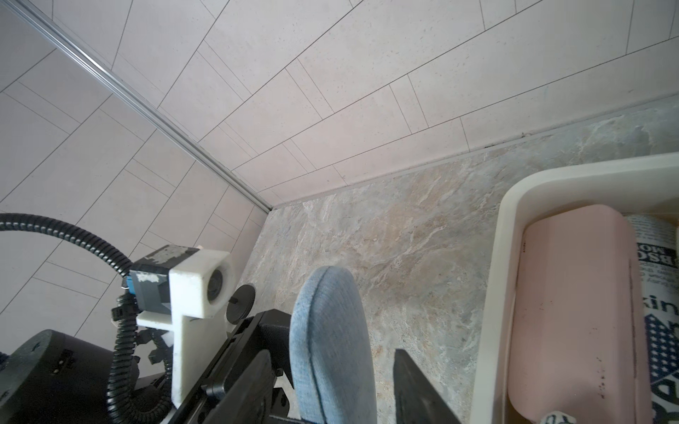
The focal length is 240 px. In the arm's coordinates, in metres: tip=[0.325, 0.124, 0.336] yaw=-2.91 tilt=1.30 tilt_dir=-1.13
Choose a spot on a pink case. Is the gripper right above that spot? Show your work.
Pink case: at (578, 361)
Where the gripper would land: (330, 360)
Offset right in the picture ≈ 0.092 m
Offset up in the picture ≈ 0.021 m
Picture right, in the arm's axes = (cos(yaw), sin(yaw)) = (cos(-2.91), sin(-2.91)) = (-0.973, -0.230)
Picture up, in the arm's axes = (-sin(yaw), cos(yaw)) = (0.230, -0.973)
Move = offset right · picture right + offset up · picture up = 0.092 · (-0.973, -0.230) + 0.021 · (0.230, -0.973) = (-0.085, -0.042) m
Goal = tip + move = (0.325, 0.124) + (-0.085, -0.042) = (0.240, 0.082) m
Length of the move = √((-0.085)² + (-0.042)²) = 0.095 m
Lined up (within 0.02 m)? 0.095 ≥ 0.02, so no
